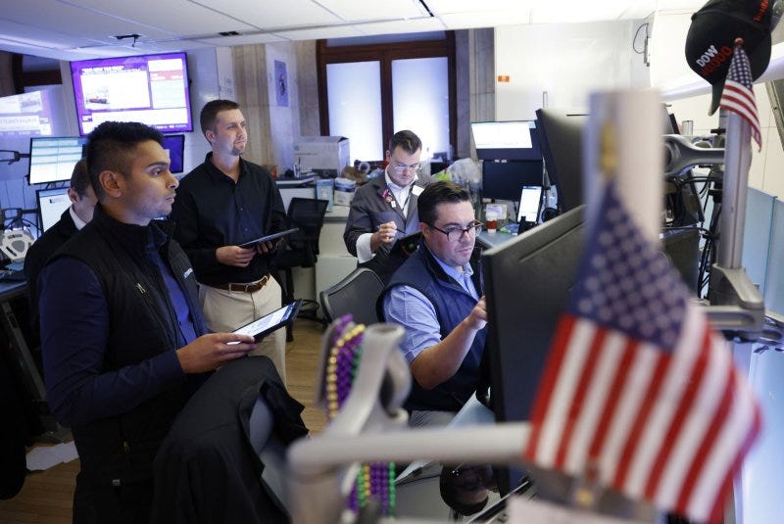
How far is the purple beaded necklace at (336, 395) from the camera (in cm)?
51.6
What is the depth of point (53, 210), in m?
3.718
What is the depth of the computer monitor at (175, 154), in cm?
540.2
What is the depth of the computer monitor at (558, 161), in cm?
101.8
